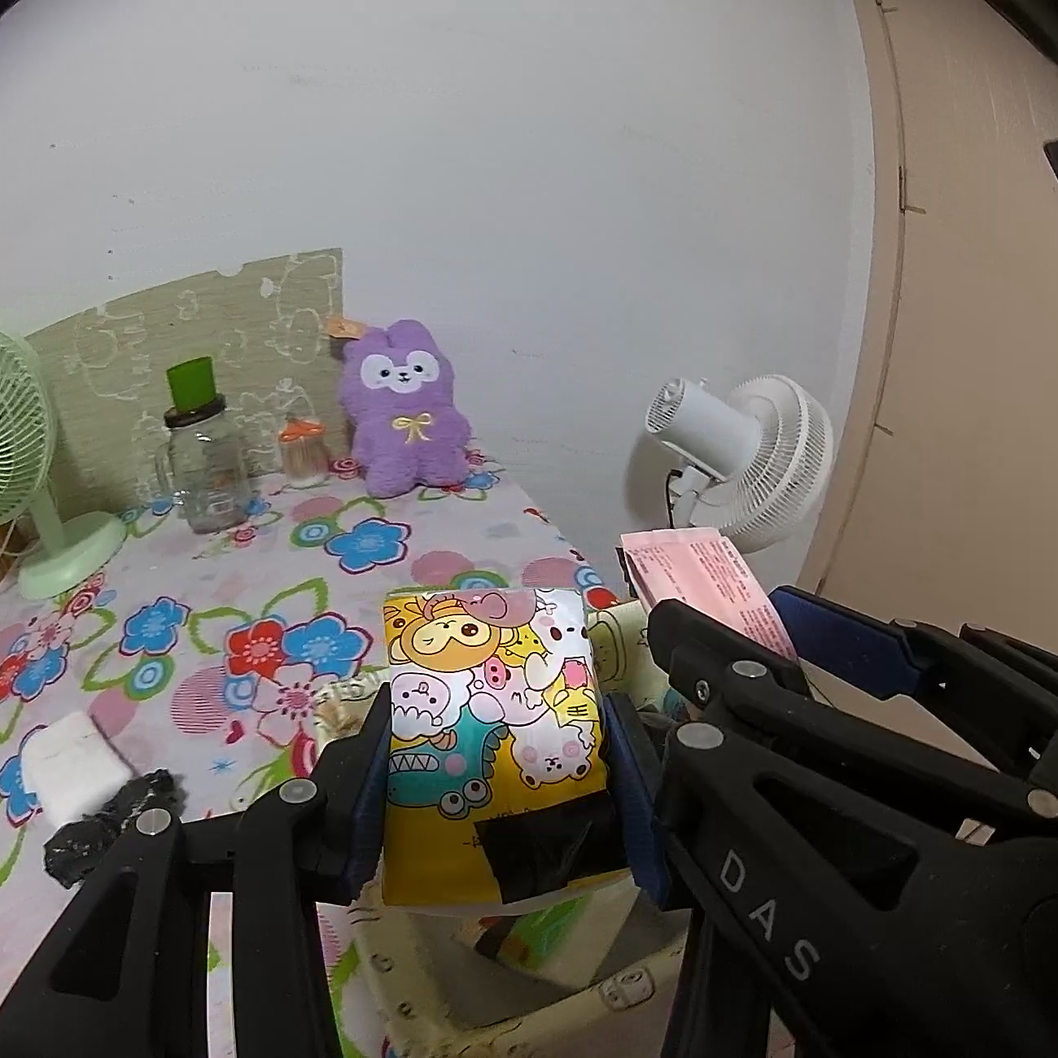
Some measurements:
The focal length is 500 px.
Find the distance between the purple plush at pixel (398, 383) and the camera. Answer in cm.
53.0cm
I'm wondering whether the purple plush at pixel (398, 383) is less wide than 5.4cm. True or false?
false
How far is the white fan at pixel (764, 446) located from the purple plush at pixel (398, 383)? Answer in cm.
50.4cm
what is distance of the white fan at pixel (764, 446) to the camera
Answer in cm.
63.2cm
